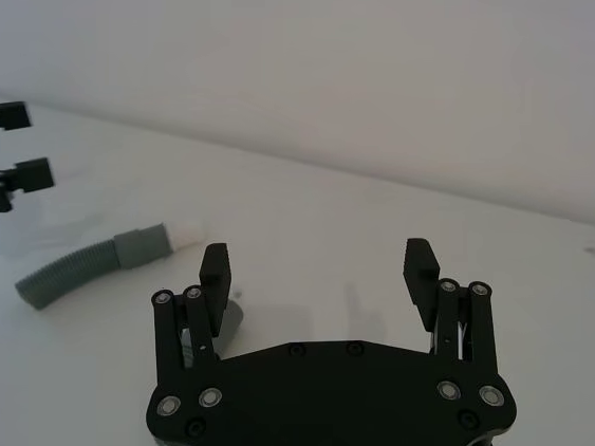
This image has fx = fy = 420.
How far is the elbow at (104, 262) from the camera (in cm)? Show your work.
Physical size ~ 2.5 cm
Edge pixels: (96, 243), (109, 273)
Apparent size = sqrt((109 - 96)**2 + (273 - 243)**2) = 33 px
Depth = focal length * physical size / apparent size = 420 * 2.5 / 33 = 31.8 cm
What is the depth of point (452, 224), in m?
0.349
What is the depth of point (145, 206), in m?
0.373
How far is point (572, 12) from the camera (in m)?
0.288
